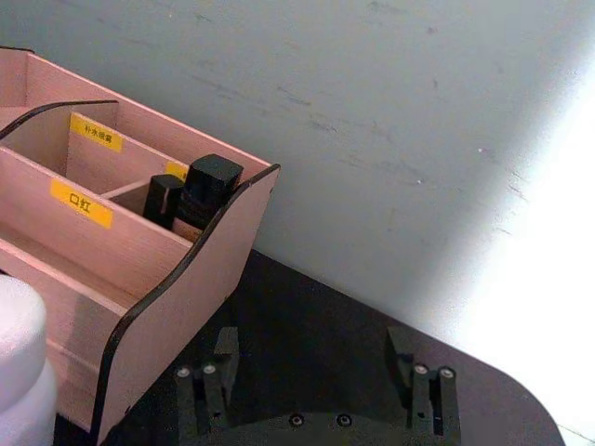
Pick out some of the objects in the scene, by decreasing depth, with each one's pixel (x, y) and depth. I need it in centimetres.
wooden desk organizer: [123, 294], 25.4 cm
black cosmetic bottle: [211, 179], 22.9 cm
white plastic bottle: [28, 390], 10.9 cm

